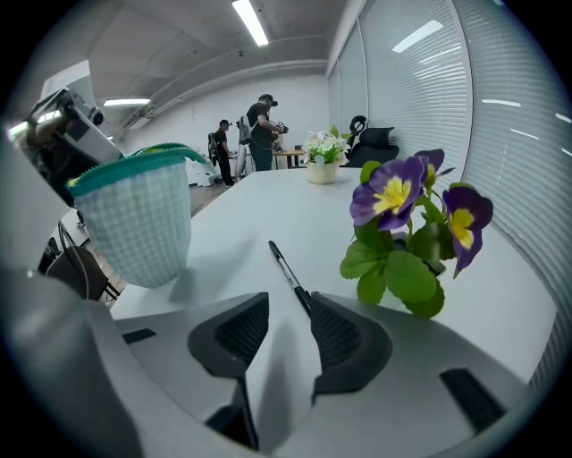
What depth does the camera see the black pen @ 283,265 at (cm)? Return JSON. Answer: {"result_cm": 18.6}
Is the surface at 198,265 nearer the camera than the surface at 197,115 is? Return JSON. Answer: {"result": true}
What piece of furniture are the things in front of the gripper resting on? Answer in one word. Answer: Table
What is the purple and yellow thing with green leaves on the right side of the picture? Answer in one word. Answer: Flowers
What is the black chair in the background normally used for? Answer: It is normally used for sitting on.
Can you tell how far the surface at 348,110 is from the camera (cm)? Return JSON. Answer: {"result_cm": 149.8}
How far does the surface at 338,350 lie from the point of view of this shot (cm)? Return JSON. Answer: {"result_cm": 6.8}
